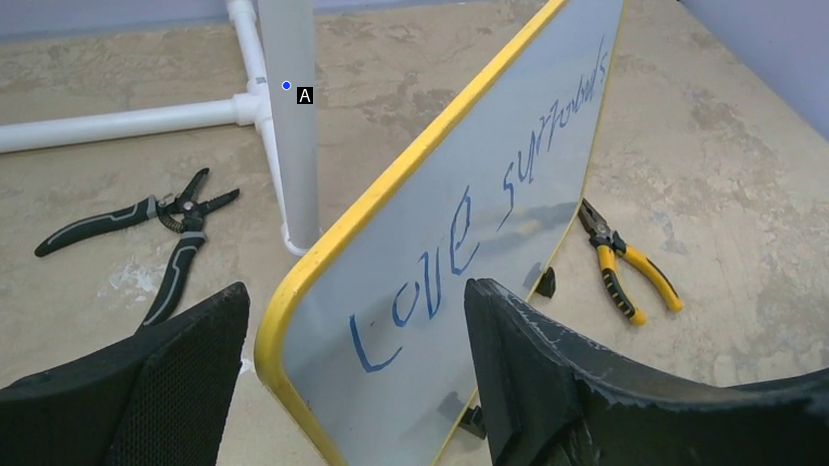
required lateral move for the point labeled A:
left
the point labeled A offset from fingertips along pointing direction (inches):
5.1
